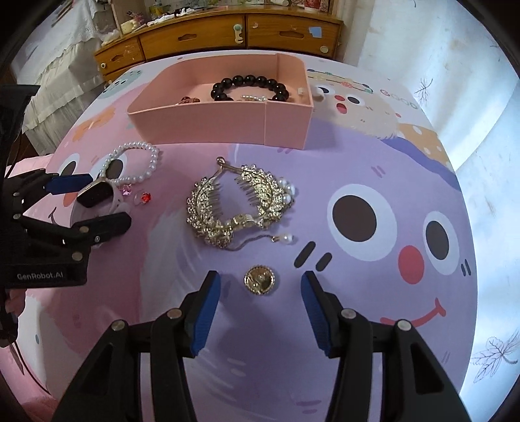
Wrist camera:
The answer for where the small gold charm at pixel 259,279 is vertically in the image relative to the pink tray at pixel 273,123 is down.
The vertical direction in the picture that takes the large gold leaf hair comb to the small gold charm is down.
